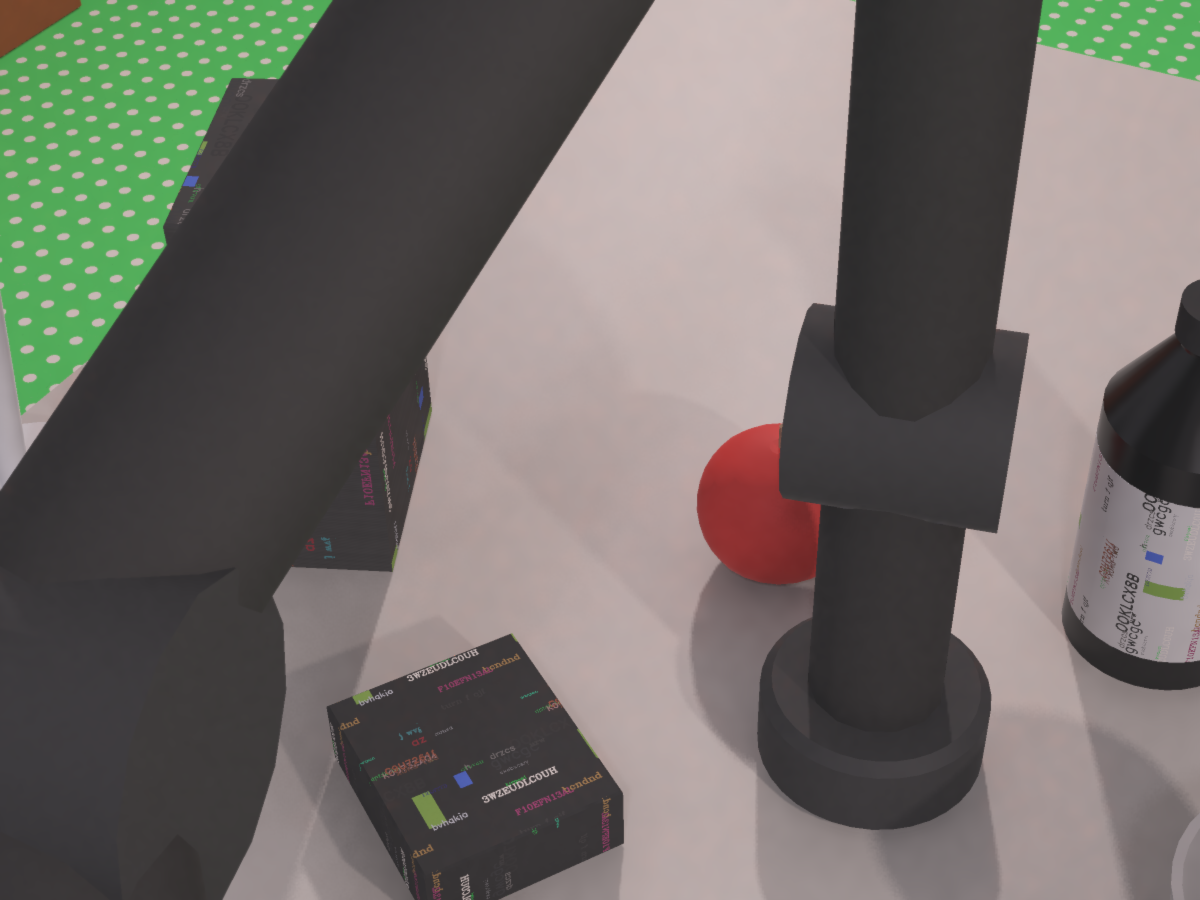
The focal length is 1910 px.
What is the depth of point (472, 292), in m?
0.896
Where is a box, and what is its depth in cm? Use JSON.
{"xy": [476, 775], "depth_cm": 64.0}
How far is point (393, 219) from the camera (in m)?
0.306
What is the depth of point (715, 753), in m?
0.682
